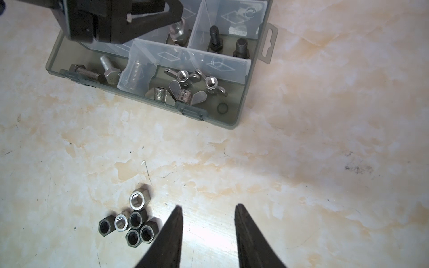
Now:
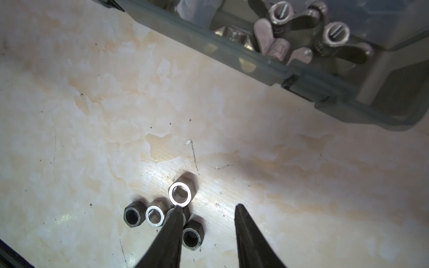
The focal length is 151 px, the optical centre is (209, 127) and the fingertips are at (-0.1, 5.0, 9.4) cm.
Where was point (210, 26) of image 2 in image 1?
[149, 87]
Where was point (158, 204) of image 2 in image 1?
[124, 213]
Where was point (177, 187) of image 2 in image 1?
[135, 195]
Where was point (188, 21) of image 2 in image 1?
[125, 91]
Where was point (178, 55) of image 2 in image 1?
[133, 106]
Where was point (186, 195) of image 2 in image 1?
[141, 200]
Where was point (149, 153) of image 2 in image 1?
[117, 176]
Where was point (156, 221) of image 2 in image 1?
[121, 226]
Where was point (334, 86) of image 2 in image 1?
[197, 112]
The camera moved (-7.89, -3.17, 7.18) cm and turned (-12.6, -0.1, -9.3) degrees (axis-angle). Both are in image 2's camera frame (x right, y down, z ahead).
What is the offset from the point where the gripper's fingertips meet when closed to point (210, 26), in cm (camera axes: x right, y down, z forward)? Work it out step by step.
Same point in image 1: (149, 87)
Lens distortion: small
With the camera's turn undone = (149, 87) rotated by (12.6, 0.1, 9.3) degrees = (154, 38)
Parallax in x = 154 - 210 = -56 px
Pixels from centre = 154 - 209 = -55 px
Depth = (focal length * move right - pixels from centre * move ahead) / parallax = (151 * (-7.89) - (-55) * 7.18) / (-56) = (-1191.39 - (-394.9)) / (-56) = -796.49 / (-56) = 14.2 cm
Right of the camera ~ 0.1 cm
Down from the camera ~ -8.9 cm
From the fingertips = (right, down, depth) - fingertips = (0.1, -8.9, 14.2) - (-0.1, 5.0, 9.4) = (0.2, -13.9, 4.8) cm
Is that point where the fingertips would close? no
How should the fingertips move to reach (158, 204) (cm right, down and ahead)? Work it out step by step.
Same point in image 1: (124, 213)
Lens distortion: small
With the camera's turn undone = (124, 213) rotated by (12.6, 0.1, 9.3) degrees = (122, 160)
Parallax in y = 160 - 204 = -44 px
Pixels from centre = 160 - 127 = 33 px
Depth = (focal length * move down - pixels from centre * move ahead) / parallax = (151 * (-3.17) - 33 * 7.18) / (-44) = (-478.67 - 236.94) / (-44) = -715.61 / (-44) = 16.3 cm
Right of the camera ~ -5.4 cm
Down from the camera ~ 7.8 cm
From the fingertips = (right, down, depth) - fingertips = (-5.4, 7.8, 16.3) - (-0.1, 5.0, 9.4) = (-5.3, 2.8, 6.9) cm
Is that point where the fingertips would close? no
